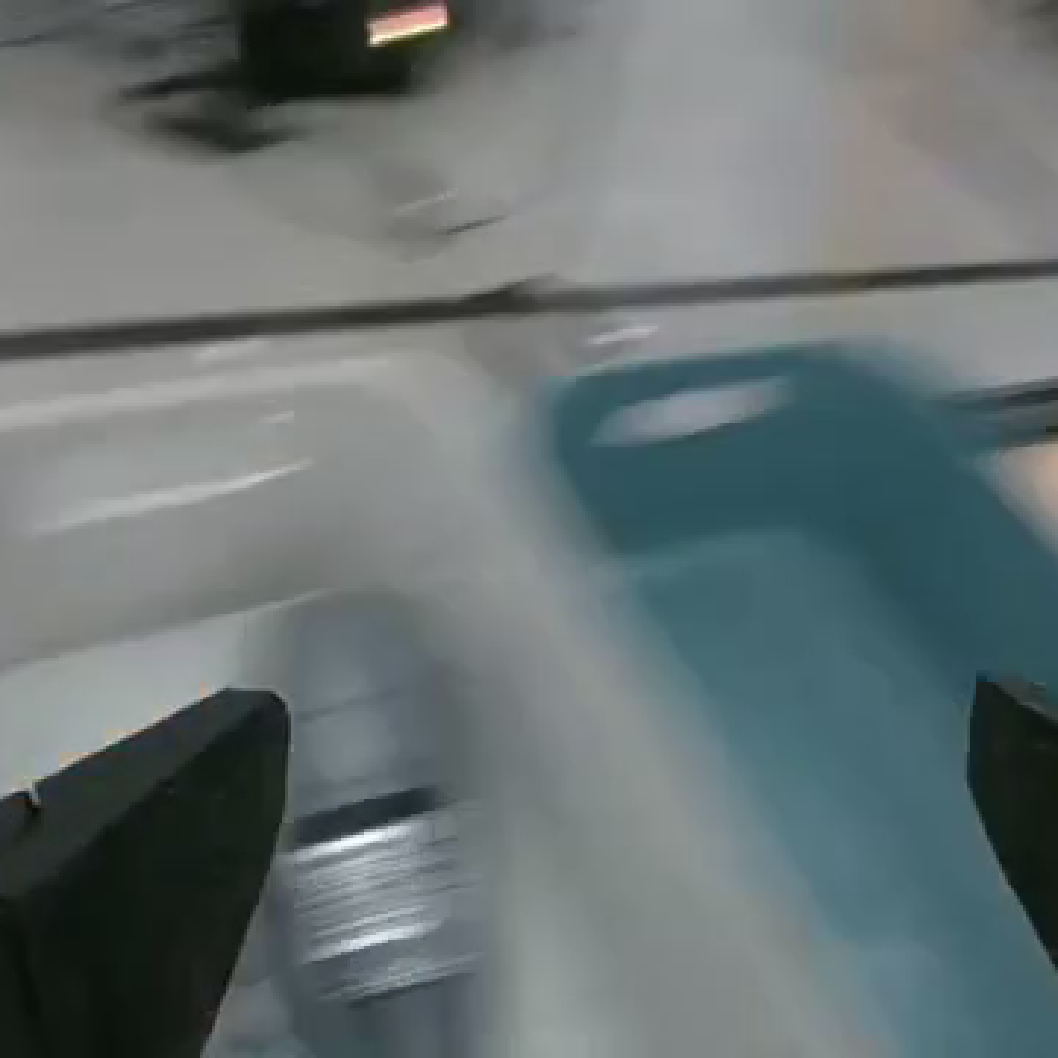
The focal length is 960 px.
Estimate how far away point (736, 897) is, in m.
0.184
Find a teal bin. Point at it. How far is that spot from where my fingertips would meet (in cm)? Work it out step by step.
Where the fingertips would meet: at (624, 705), depth ~ 11.0 cm
Teal bin: at (839, 577), depth ~ 31.6 cm
Ahead = object depth - fingertip depth = 31.6 - 11.0 = 20.6 cm
Right of the fingertips ~ 9.0 cm
Down from the fingertips ~ -0.6 cm
Total distance = sqrt(ahead**2 + right**2 + down**2) = sqrt(20.6**2 + 9.0**2 + (-0.6)**2) = 22.5 cm
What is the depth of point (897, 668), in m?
0.300
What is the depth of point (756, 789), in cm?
26.9
